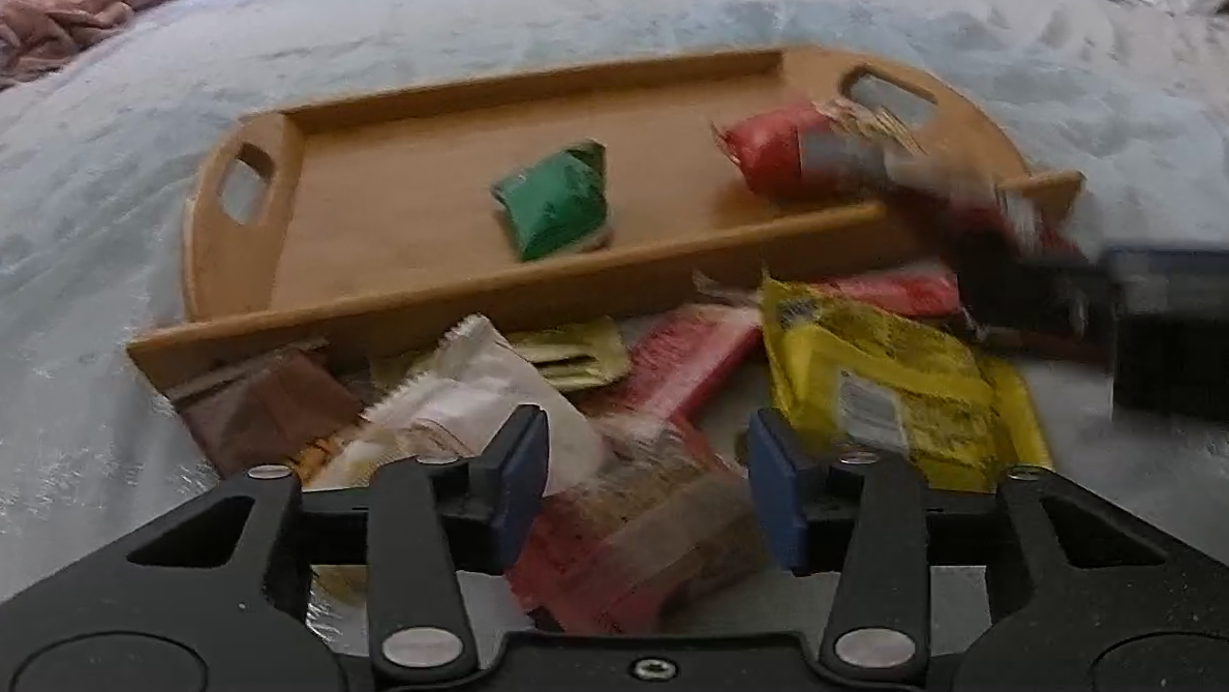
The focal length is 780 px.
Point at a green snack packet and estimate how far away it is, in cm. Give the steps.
Pixel: (552, 204)
Endpoints: (505, 227), (605, 188)
Span in pixels = √((605 − 505)² + (227 − 188)²) = 107 px
Actual span ≈ 4.2 cm
Distance from the camera = focal length × actual span / span in pixels = 780 × 4.2 / 107 = 30.6 cm
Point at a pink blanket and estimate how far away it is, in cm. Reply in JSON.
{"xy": [52, 12], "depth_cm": 85.5}
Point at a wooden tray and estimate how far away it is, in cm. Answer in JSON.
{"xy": [368, 241], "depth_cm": 30.4}
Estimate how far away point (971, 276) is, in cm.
15.9
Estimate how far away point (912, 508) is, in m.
0.09
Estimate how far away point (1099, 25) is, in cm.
74.0
